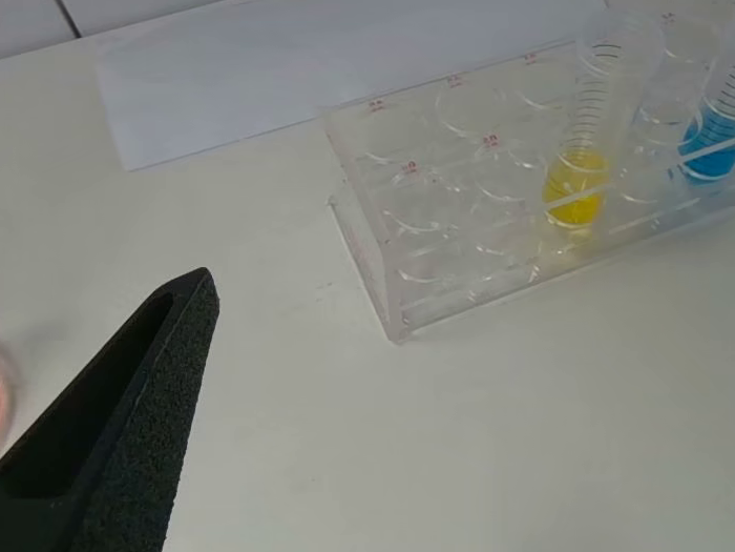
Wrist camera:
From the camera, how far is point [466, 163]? It's 282 mm away.
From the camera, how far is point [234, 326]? It's 329 mm away.
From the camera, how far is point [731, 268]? It's 326 mm away.
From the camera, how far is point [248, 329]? It's 328 mm away.
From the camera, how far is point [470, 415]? It's 299 mm away.
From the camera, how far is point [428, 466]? It's 289 mm away.
